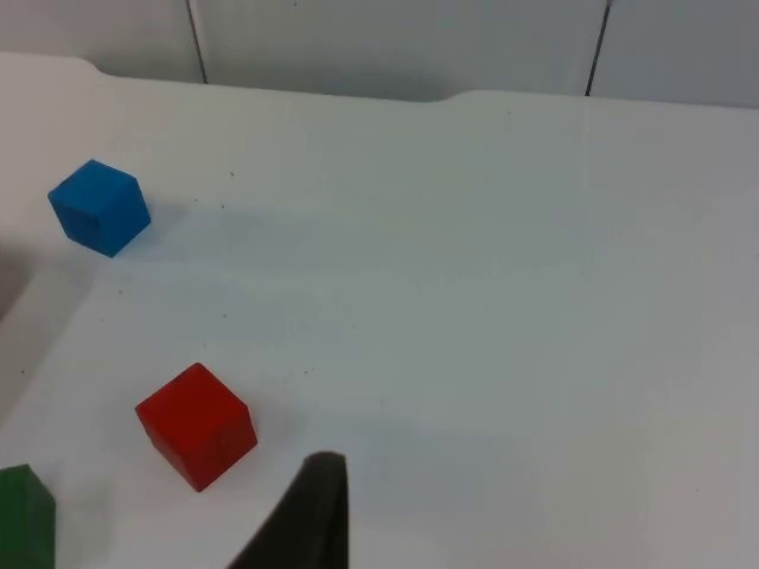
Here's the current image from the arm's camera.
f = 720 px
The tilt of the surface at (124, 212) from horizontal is 88°.
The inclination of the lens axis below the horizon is 49°.
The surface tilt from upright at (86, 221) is 0°.
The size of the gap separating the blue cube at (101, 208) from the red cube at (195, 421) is 16.9 cm.
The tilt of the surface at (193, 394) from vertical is 90°.
